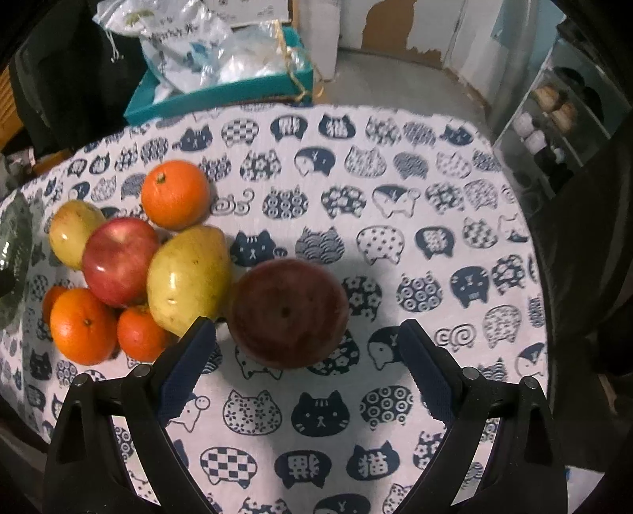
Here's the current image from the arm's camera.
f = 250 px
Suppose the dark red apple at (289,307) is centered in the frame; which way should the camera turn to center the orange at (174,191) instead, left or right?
left
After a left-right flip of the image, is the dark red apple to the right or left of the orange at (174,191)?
left
